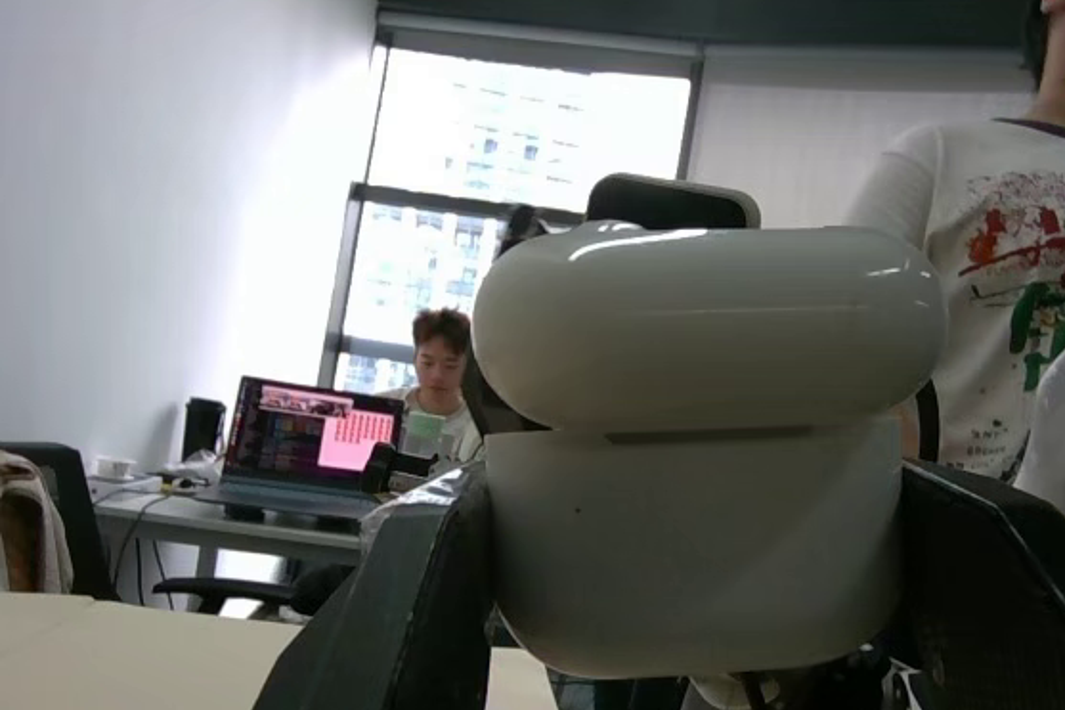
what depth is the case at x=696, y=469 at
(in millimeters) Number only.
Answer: 89
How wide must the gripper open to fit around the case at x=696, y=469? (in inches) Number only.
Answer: 2
